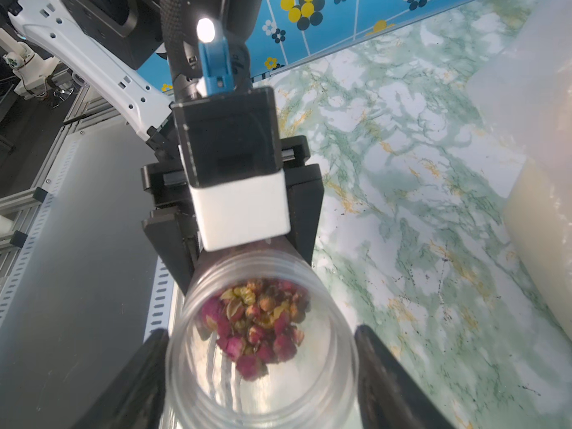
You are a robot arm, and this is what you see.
Q: Forward distance along the gripper's axis, fingertips to the plastic bag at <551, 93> in m? A rough figure will do. Just the number.
A: 0.10
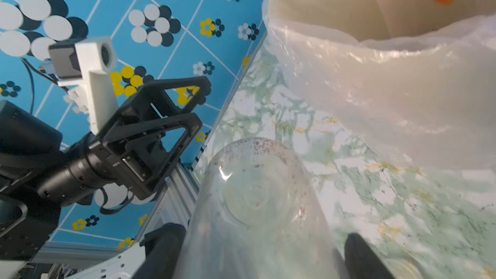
Q: Forward distance along the gripper's axis, fingertips to the plastic bag at <438, 2> in m? A rough figure will do. Just the number.
A: 0.28
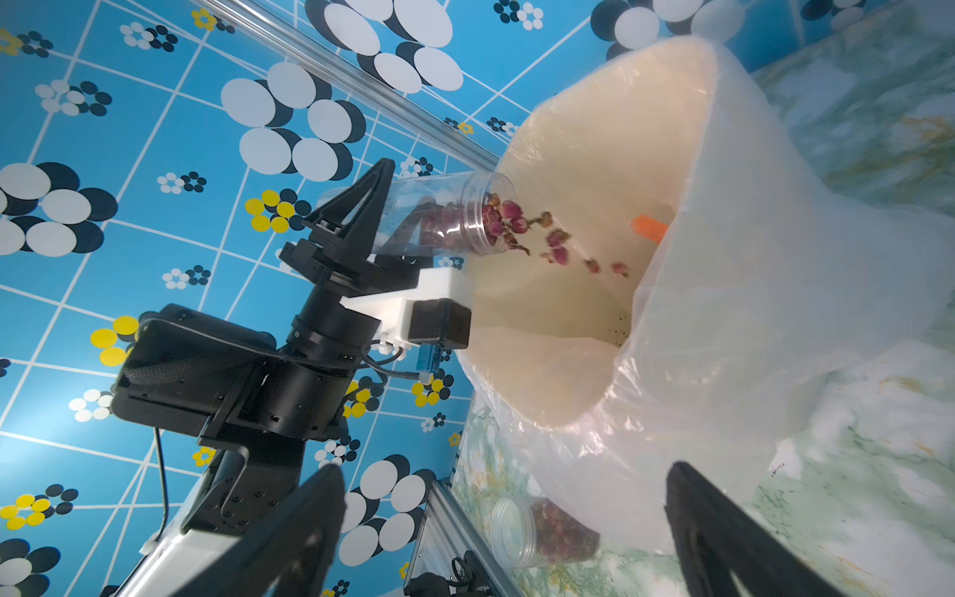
Q: Forward distance along the gripper's axis, fingertips to the jar at <538, 536> in m? A rough figure will do. Just the number.
A: 0.15
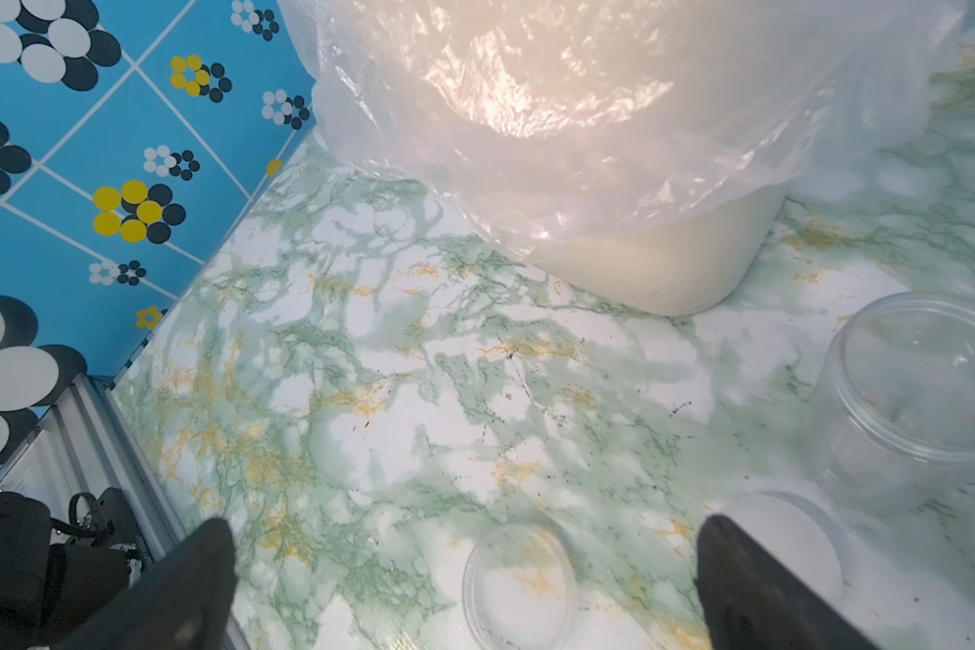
Q: Forward distance along the gripper's axis, fingertips to the plastic bag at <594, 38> in m? A rough figure will do. Just the number.
A: 0.07
